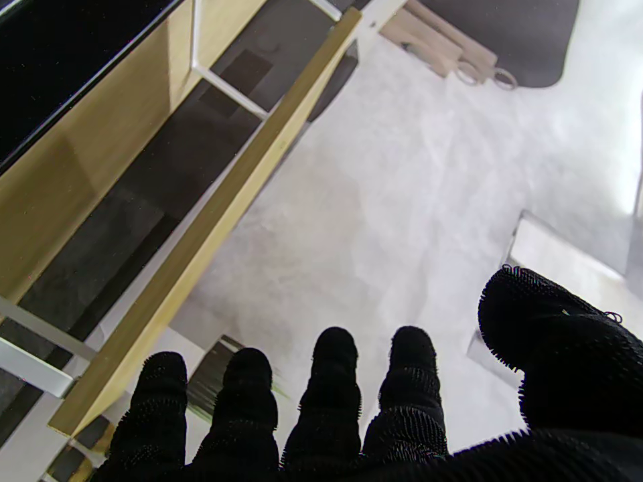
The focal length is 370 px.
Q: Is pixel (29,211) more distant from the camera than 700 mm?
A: no
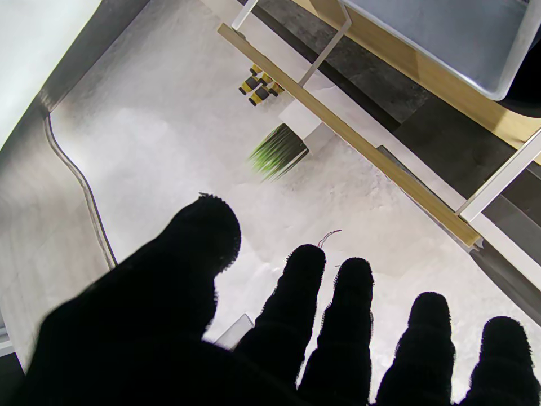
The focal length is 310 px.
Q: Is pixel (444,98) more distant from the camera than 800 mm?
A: no
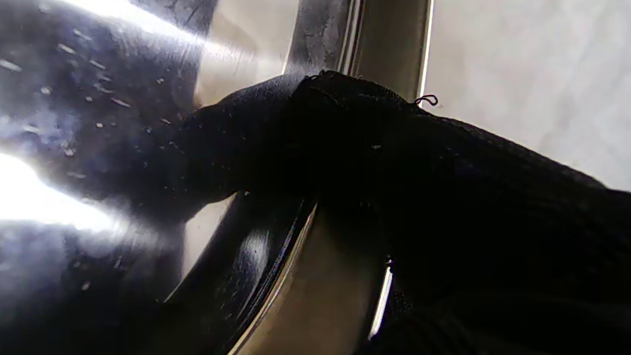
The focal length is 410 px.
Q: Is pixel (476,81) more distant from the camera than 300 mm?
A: yes
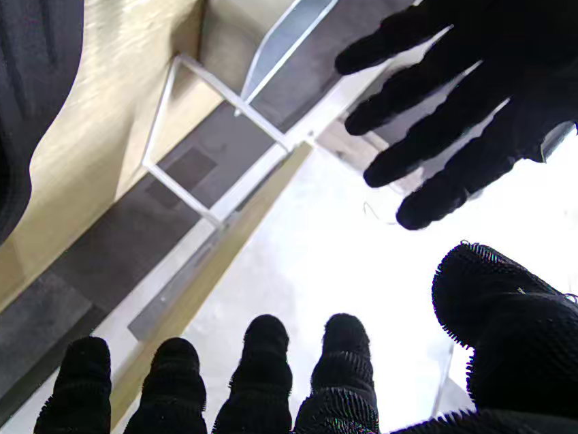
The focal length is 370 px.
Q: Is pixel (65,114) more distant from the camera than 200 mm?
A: yes
